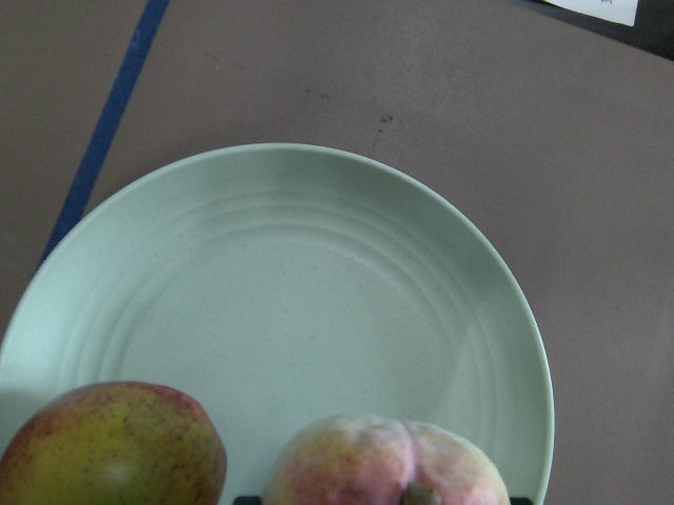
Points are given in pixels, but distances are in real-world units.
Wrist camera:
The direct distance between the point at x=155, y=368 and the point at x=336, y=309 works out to 8.7 centimeters.
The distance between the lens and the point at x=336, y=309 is 22.9 centimeters.
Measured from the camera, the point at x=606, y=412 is 23.7 centimeters away.
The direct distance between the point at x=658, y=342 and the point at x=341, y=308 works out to 16.0 centimeters.
